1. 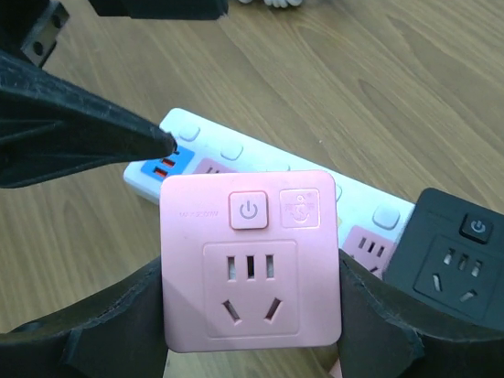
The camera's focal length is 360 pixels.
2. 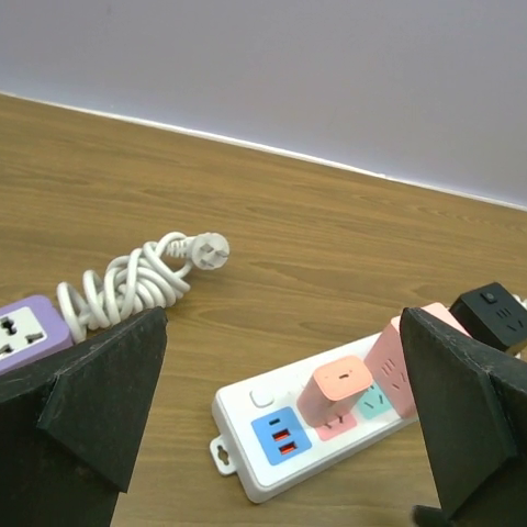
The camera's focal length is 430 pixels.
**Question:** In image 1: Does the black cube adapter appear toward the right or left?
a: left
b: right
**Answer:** b

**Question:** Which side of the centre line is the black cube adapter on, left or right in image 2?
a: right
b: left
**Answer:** a

